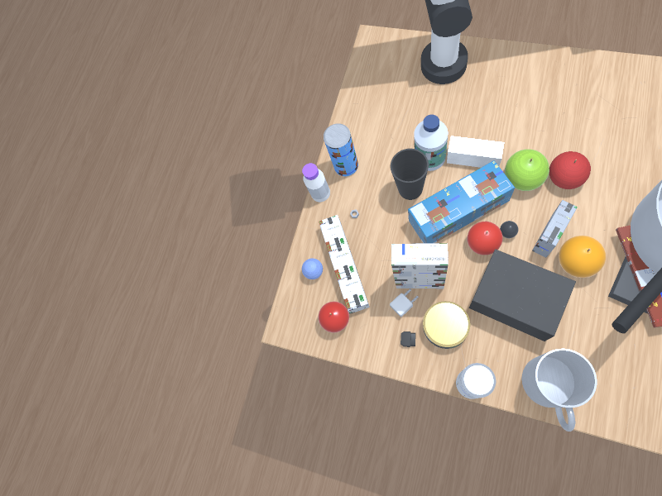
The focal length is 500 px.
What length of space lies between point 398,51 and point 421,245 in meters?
0.557

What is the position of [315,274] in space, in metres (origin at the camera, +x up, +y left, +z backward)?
(-0.053, 0.030, -0.985)

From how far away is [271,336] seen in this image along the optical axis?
0.996 meters

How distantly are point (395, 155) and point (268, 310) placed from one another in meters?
0.977

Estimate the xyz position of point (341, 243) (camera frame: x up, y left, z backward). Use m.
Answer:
(0.009, -0.021, -0.991)

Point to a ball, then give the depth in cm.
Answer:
(312, 269), 98.0 cm

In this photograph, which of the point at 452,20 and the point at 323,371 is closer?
the point at 452,20

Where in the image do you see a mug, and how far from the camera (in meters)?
[560,382], 0.877 meters

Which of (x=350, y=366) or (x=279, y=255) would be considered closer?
(x=350, y=366)

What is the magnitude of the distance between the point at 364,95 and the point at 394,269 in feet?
1.568

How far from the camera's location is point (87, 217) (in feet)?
6.637

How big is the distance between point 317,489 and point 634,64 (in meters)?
1.430

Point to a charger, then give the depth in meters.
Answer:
(402,303), 0.949 meters

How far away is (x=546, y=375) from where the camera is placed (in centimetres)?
88.4

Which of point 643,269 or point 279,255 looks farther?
point 279,255

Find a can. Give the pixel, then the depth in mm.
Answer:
[476,381], 780 mm

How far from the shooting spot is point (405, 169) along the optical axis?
1.011 meters

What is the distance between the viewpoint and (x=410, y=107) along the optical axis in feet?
3.605

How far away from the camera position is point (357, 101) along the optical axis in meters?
1.127

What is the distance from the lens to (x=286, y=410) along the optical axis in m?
1.656

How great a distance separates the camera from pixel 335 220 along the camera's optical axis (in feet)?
3.309
